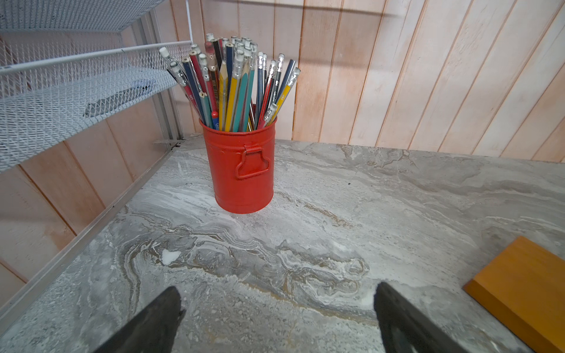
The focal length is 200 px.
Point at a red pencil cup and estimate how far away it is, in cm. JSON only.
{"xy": [240, 152], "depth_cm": 22.5}
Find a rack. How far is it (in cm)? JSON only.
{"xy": [59, 94], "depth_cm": 16.1}
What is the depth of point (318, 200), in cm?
30.7
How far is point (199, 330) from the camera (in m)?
0.17
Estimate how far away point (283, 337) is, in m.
0.17
